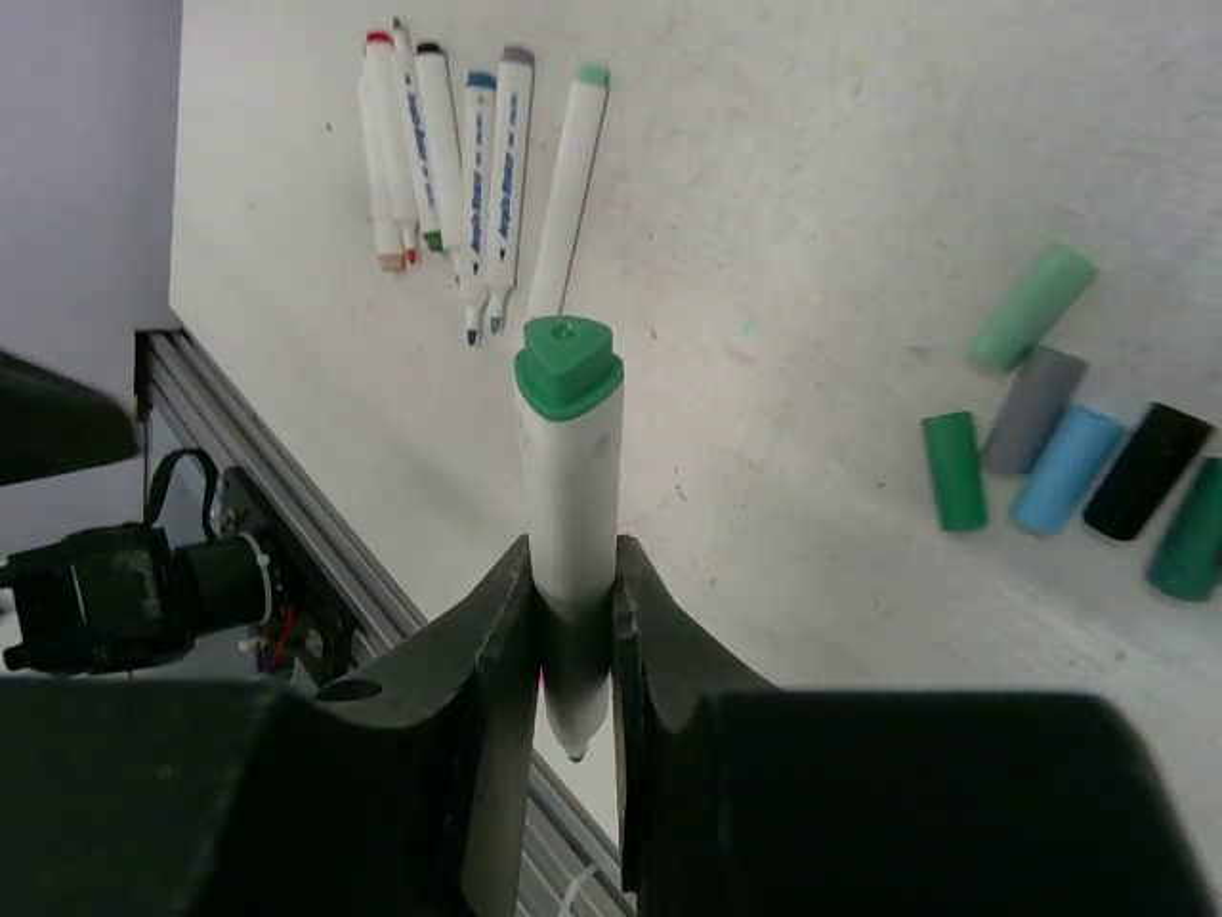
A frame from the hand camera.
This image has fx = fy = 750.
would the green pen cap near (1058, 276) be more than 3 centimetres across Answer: no
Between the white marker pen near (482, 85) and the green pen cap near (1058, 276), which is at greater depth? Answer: white marker pen
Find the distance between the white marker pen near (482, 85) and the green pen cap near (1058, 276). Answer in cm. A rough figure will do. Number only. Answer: 24
